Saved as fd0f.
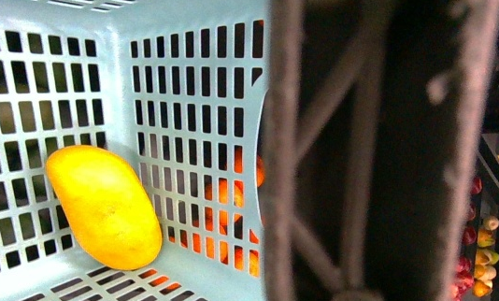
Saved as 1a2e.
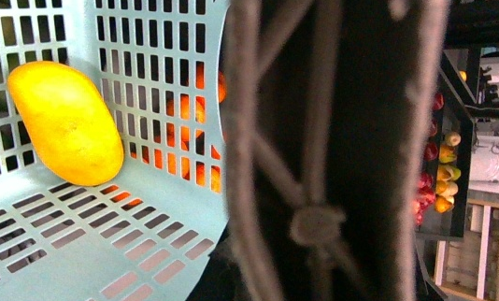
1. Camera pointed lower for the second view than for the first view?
yes
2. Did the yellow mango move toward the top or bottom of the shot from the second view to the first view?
bottom
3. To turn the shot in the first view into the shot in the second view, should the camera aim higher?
no
